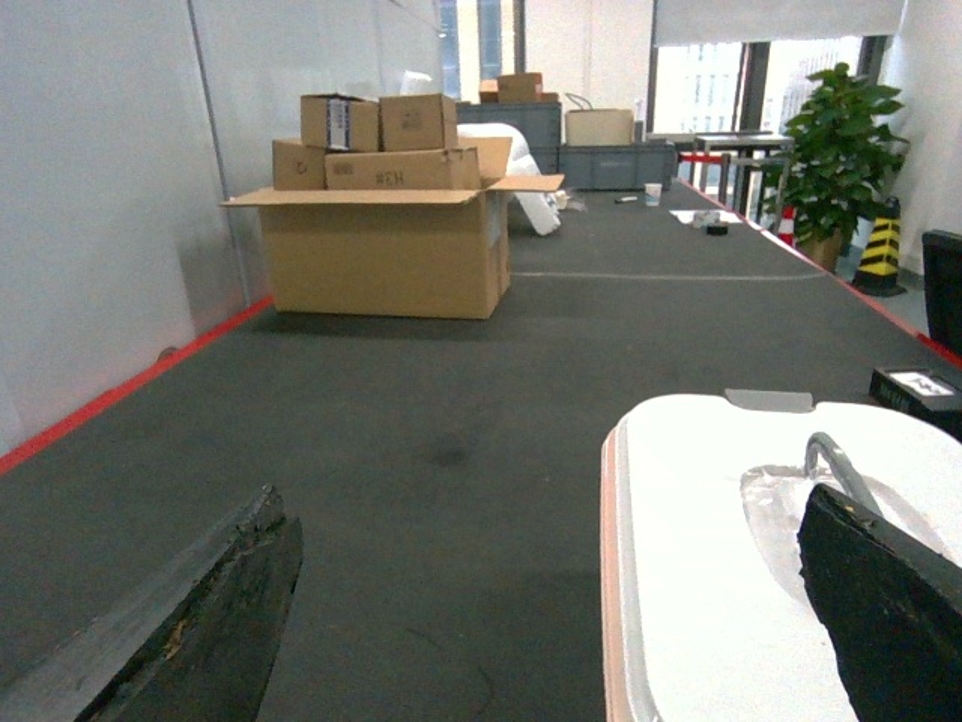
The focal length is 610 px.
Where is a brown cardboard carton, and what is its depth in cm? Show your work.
Pixel: (335, 121)
Opposite edges: (301, 123), (378, 123)
Size in pixels = 378 - 301 = 77 px
Physical size ~ 14.3 cm
Depth = focal length * physical size / size in pixels = 610 * 14.3 / 77 = 113.3 cm
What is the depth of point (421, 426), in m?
0.810
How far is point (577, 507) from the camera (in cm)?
63.5
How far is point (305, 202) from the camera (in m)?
1.061
